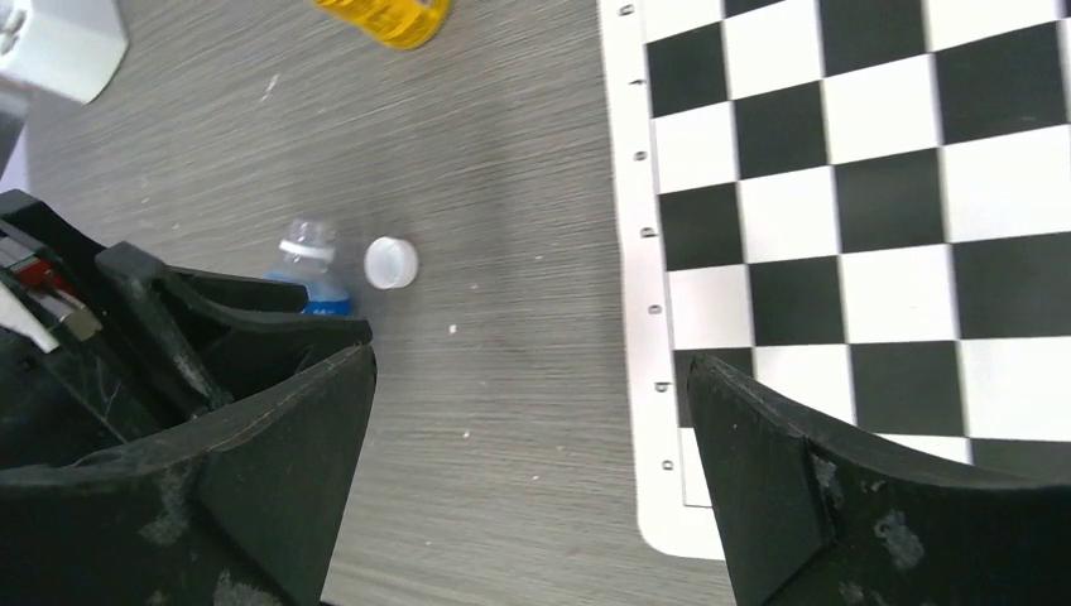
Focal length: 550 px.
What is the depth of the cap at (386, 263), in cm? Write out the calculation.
True span ≈ 3.3 cm
Endpoints: (364, 263), (418, 263)
Span in pixels = 418 − 364 = 54 px
Distance = focal length × true span / span in pixels = 550 × 3.3 / 54 = 33.6 cm
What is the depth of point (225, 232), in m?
0.430
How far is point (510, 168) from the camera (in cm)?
30.3
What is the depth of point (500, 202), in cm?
30.6
